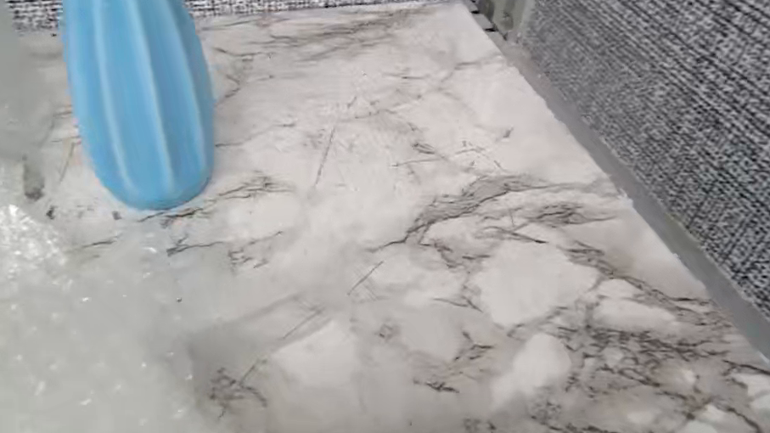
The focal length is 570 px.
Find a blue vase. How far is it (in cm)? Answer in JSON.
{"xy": [137, 70], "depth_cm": 21.9}
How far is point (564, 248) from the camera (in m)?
0.275
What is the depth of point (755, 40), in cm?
29.8
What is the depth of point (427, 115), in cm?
34.9
